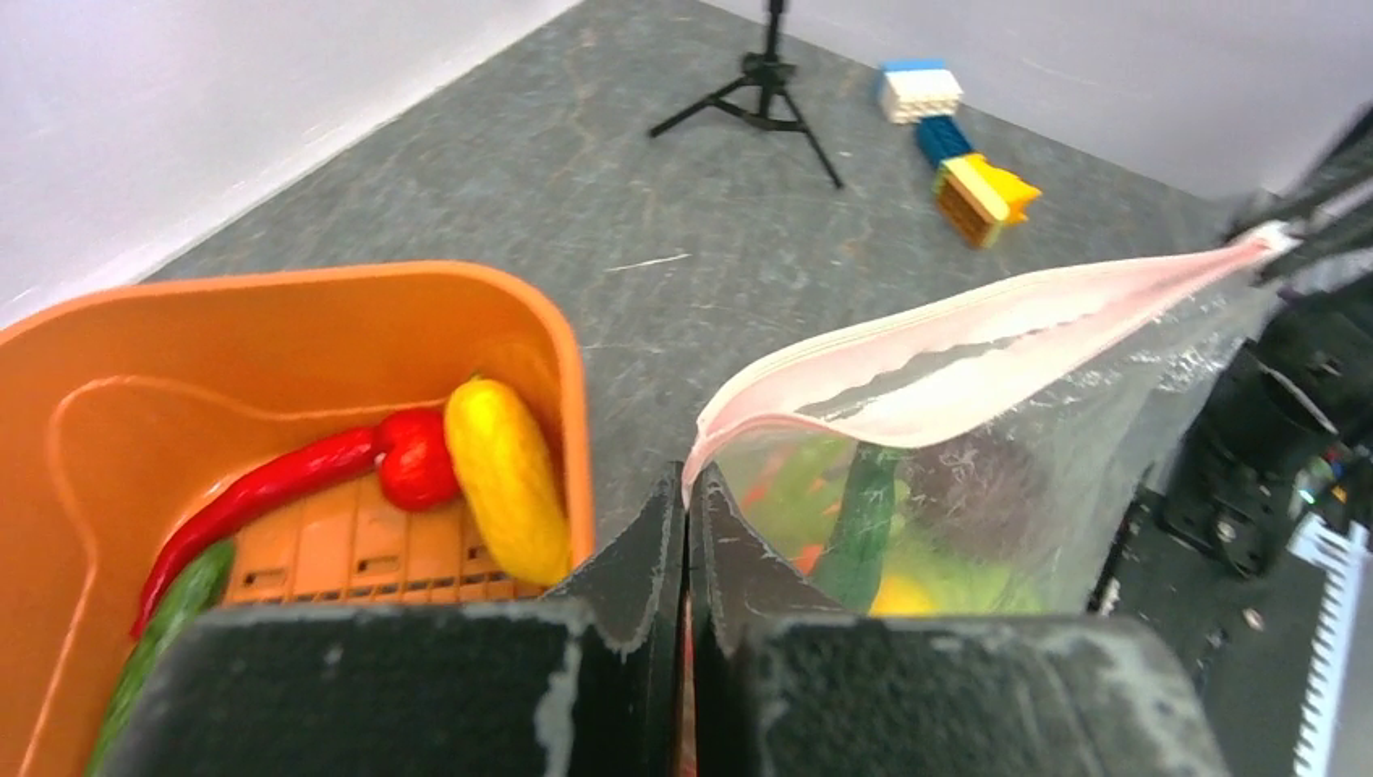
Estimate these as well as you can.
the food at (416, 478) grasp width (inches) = 1.5
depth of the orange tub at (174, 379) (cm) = 36.4
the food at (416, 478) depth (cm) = 38.1
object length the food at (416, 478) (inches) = 2.2
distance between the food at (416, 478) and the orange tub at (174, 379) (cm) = 13.4
